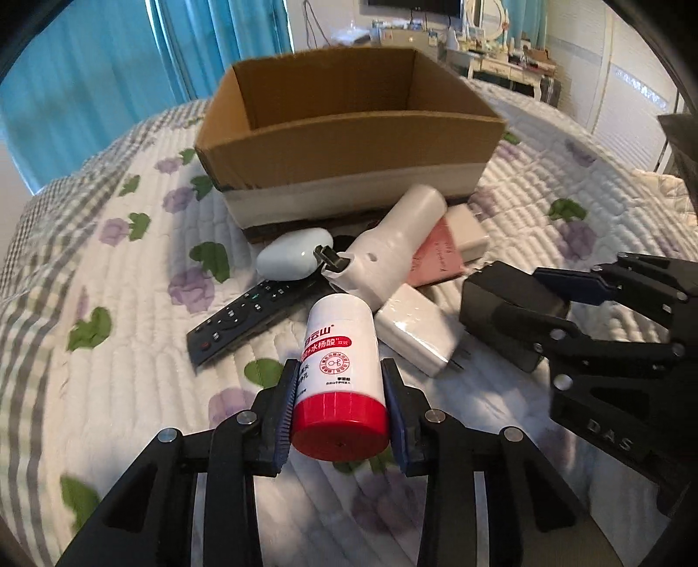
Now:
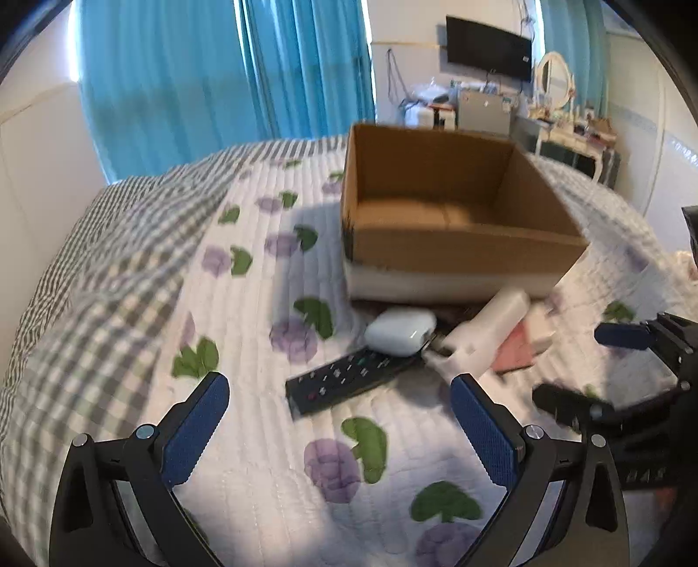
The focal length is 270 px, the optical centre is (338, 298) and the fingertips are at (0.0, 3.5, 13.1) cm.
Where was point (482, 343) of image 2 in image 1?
[388, 251]
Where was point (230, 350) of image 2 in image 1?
[125, 314]
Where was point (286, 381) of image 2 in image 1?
[186, 334]
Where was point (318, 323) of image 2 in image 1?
[215, 267]
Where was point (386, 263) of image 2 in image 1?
[256, 180]
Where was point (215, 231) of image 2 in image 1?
[115, 204]
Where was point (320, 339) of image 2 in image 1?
[218, 283]
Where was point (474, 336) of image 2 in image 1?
[377, 242]
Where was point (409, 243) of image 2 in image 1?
[275, 150]
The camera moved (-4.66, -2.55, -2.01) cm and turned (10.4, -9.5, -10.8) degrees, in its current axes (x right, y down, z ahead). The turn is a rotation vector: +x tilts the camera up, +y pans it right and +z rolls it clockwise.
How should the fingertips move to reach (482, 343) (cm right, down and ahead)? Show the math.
In image 1: (388, 251)
Lens distortion: too large to triangulate
Estimated depth ≈ 17.5 cm
Right of the camera ≈ 10.5 cm
Down from the camera ≈ 3.3 cm
Offset = (right, down, depth) - fingertips = (10.5, 3.3, 17.5) - (0.0, 3.5, 13.1) = (10.5, -0.2, 4.4) cm
Would the fingertips close on that exact spot? no
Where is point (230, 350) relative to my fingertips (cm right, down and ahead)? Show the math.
In image 1: (125, 314)
Lens distortion: too large to triangulate
Estimated depth ≈ 18.8 cm
Right of the camera ≈ -8.1 cm
Down from the camera ≈ 3.9 cm
Offset = (right, down, depth) - fingertips = (-8.1, 3.9, 18.8) - (0.0, 3.5, 13.1) = (-8.1, 0.4, 5.7) cm
Would the fingertips close on that exact spot? no
